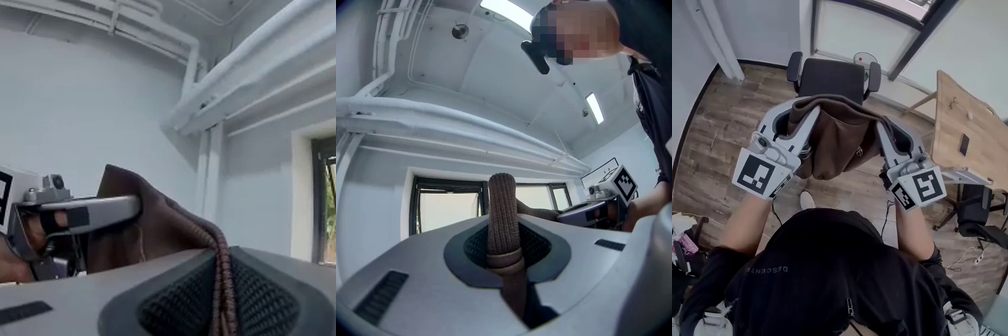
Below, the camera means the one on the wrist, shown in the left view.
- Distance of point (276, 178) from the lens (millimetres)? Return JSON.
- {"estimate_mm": 1106}
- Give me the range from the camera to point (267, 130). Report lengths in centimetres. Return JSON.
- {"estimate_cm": 124.8}
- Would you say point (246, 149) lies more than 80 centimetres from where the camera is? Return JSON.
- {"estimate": true}
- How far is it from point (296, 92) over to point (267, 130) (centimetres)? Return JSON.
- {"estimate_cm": 35.4}
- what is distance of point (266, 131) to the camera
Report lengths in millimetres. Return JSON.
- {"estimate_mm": 1255}
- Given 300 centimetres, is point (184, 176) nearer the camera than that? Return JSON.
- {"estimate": true}
